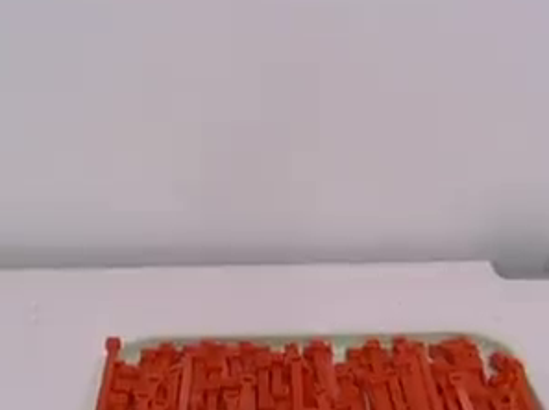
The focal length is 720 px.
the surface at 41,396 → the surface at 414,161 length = 337 mm
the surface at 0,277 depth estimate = 561 mm
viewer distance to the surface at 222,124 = 568 mm
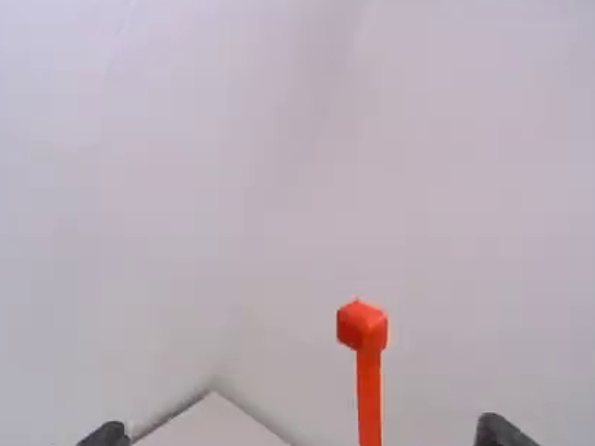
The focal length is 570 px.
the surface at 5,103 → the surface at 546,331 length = 735 mm
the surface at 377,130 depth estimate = 889 mm
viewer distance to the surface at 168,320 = 809 mm
